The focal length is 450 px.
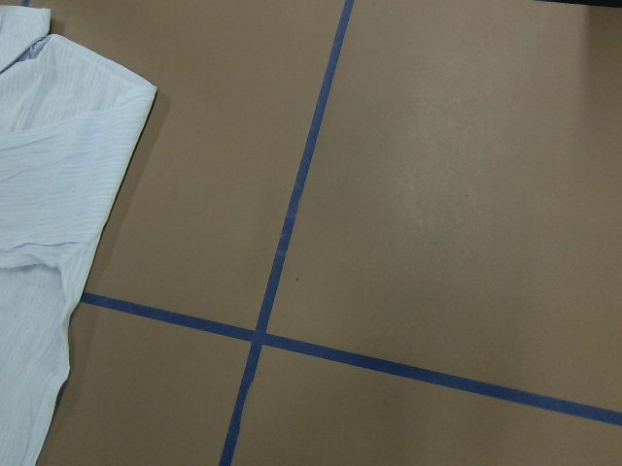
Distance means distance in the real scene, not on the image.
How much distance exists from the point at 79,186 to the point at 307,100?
0.823 feet

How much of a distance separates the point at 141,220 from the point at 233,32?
0.237 m

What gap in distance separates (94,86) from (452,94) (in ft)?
1.273

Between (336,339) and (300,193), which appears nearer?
(336,339)

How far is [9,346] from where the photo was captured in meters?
0.412

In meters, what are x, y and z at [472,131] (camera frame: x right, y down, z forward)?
(0.156, -0.097, 0.436)

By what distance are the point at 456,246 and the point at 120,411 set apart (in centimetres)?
32.5

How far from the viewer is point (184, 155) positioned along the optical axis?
461 millimetres

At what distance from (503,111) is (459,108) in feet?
0.139

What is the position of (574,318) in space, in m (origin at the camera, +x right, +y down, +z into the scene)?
(0.217, 0.072, 0.371)

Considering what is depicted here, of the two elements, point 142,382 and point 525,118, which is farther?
point 525,118

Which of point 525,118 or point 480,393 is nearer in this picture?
point 480,393

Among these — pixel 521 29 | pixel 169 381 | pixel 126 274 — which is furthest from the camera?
pixel 521 29

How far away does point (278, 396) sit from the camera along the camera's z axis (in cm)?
37.5

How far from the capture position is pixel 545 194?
40.8 centimetres

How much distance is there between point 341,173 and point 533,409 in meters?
0.258

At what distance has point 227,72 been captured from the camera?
0.489 meters

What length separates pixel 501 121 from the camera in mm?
436

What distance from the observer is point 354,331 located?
38.6cm

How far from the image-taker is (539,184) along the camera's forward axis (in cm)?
41.2

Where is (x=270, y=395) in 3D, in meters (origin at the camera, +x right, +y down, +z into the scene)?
(-0.035, 0.137, 0.376)

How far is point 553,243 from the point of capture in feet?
1.290

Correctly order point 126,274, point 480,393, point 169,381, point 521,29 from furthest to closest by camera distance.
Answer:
1. point 521,29
2. point 126,274
3. point 169,381
4. point 480,393
